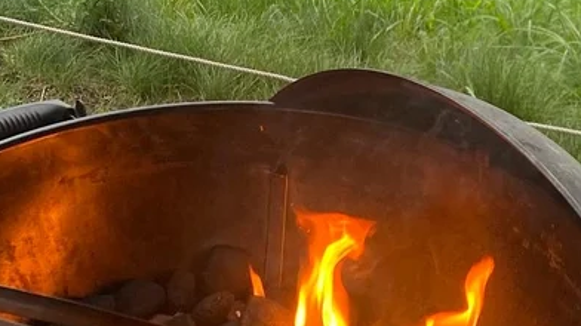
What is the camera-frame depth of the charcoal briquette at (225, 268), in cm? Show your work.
Opposite edges: (234, 246), (234, 296)
Physical size parallel to the image plane ≈ 7.6 cm
Size in pixels = 296 - 246 = 50 px
Focal length ≈ 1220 px
Distance = focal length · physical size / size in pixels = 1220 · 7.6 / 50 = 185.4 cm
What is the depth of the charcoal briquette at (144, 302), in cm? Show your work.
Opposite edges: (115, 299), (166, 299)
Physical size parallel to the image plane ≈ 7.6 cm
Size in pixels = 166 - 115 = 51 px
Distance = focal length · physical size / size in pixels = 1220 · 7.6 / 51 = 181.8 cm
